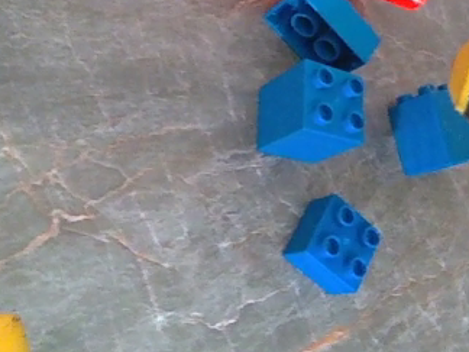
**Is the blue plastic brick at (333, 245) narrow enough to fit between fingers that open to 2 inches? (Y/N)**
Y

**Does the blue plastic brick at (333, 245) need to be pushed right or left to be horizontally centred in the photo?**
left

